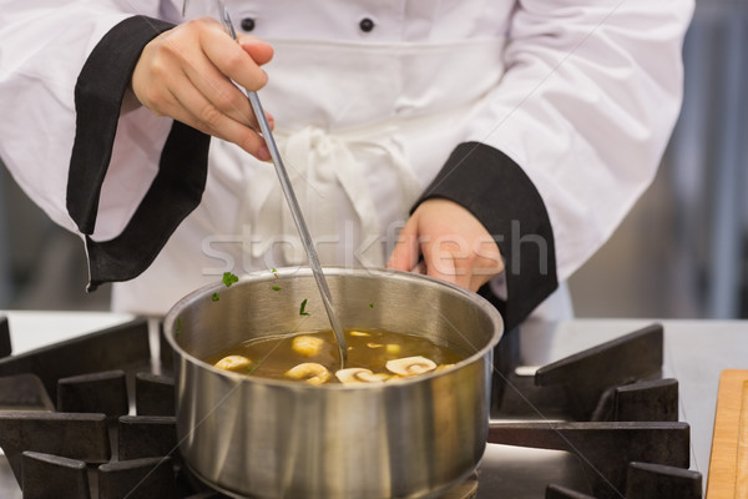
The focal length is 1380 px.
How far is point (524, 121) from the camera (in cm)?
112.2
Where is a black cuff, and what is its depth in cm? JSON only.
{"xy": [97, 156], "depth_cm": 97.9}
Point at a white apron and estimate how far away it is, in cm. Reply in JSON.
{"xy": [327, 162], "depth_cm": 115.3}
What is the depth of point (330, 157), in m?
1.154
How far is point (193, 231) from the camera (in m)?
1.225
